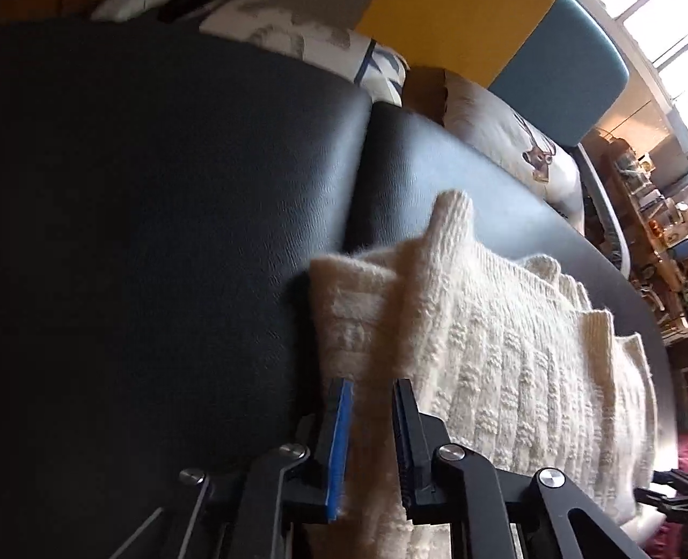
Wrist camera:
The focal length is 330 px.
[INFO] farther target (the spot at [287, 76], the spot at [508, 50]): The spot at [508, 50]
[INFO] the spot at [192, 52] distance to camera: 25.9 centimeters
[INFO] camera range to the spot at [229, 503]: 6.5 centimeters
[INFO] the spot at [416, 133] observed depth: 33.1 centimeters
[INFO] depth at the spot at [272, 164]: 23.2 centimeters
